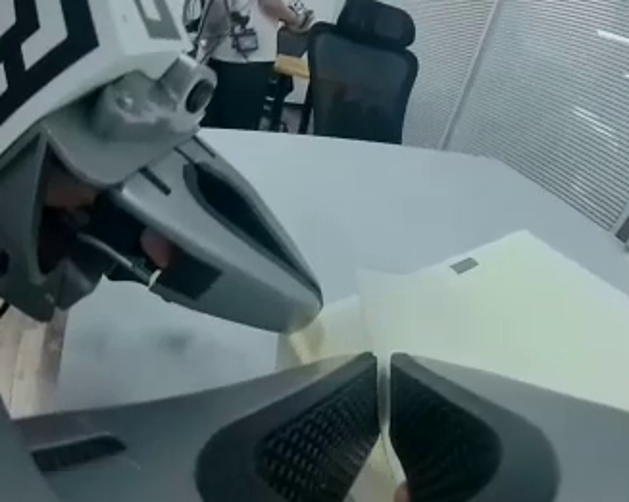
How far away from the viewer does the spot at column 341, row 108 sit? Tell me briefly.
Roughly 0.950 metres.
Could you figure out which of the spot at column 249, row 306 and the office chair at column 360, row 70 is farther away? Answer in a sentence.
The office chair at column 360, row 70 is more distant.
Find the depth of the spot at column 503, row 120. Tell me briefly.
About 1.139 metres from the camera.
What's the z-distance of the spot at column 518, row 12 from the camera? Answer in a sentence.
The spot at column 518, row 12 sits about 0.901 metres away.
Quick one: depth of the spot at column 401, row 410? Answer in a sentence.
I'd estimate 0.099 metres.
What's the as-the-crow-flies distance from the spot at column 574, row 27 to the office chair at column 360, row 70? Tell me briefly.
Best guess: 0.994 metres.
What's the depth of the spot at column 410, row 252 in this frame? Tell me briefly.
Estimated at 0.320 metres.
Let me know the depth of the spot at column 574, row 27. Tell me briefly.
About 0.688 metres from the camera.
